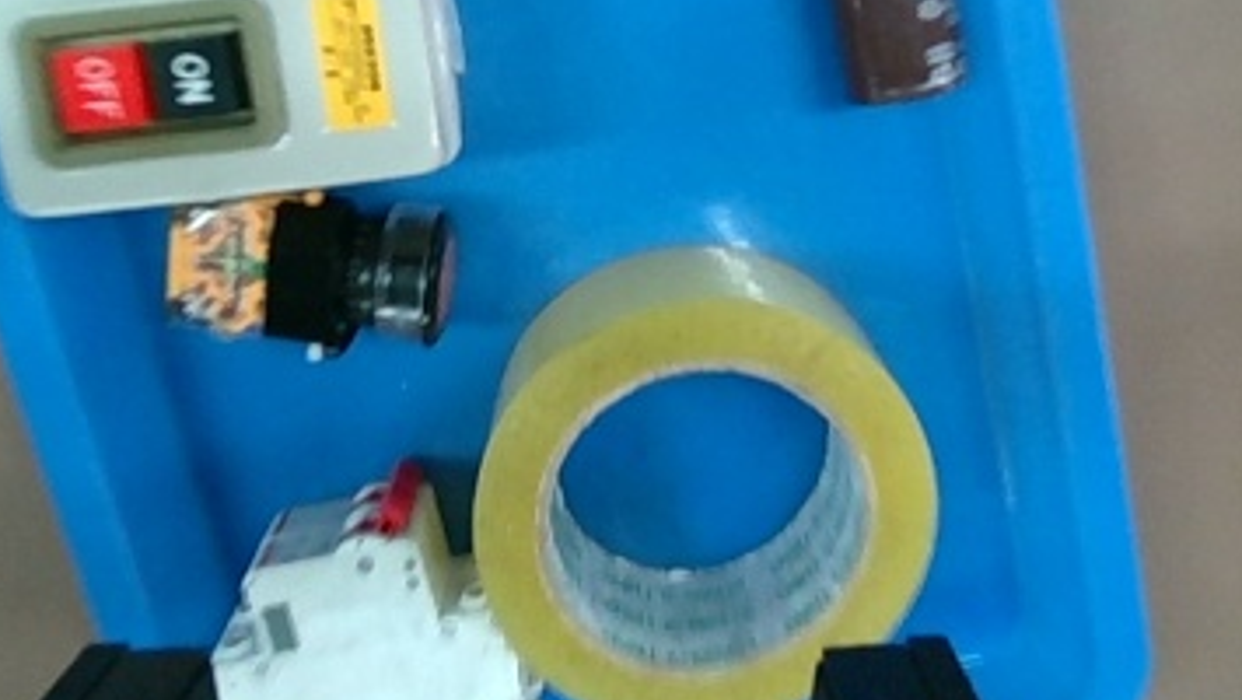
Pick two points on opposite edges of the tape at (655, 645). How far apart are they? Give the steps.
Real span ≈ 11.0 cm
Opposite edges: (509, 635), (869, 350)
Span in the image = sqrt((869 - 509)^2 + (635 - 350)^2) = 459 px
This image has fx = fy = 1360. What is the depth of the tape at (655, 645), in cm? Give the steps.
Depth = focal length * real span / span in the image = 1360 * 11.0 / 459 = 32.6 cm
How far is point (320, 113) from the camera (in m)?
0.293
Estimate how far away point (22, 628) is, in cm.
37.6
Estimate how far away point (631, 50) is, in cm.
34.3
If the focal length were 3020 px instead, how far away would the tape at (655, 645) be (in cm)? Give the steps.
Depth = focal length * real span / span in the image = 3020 * 11.0 / 459 = 72.4 cm
